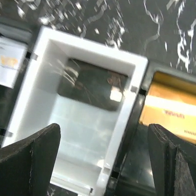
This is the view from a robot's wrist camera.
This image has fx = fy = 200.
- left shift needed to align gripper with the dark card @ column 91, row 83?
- yes
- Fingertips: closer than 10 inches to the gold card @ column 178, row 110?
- yes
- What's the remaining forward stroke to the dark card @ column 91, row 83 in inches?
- Approx. 4.7 inches.
